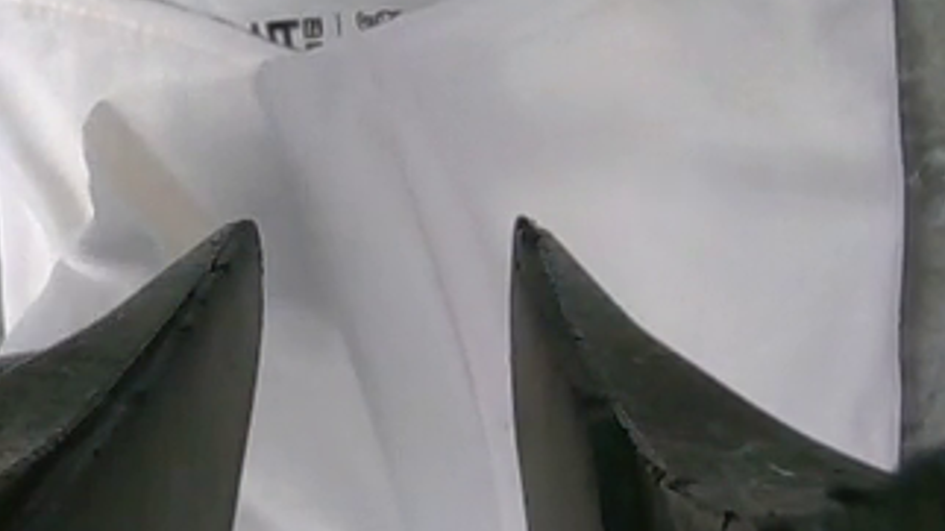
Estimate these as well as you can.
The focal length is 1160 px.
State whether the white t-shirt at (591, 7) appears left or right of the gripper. right
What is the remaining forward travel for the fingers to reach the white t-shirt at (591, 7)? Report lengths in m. 0.084
